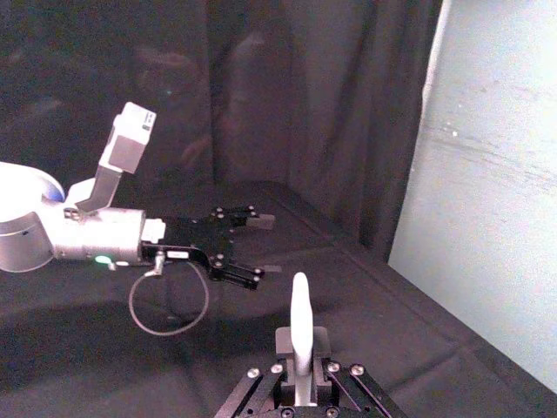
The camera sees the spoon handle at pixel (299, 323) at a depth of 14.5 cm.
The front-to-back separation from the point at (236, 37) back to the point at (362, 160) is 16.7 cm.
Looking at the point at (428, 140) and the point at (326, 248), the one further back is the point at (428, 140).
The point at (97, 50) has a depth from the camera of 65.6 cm.
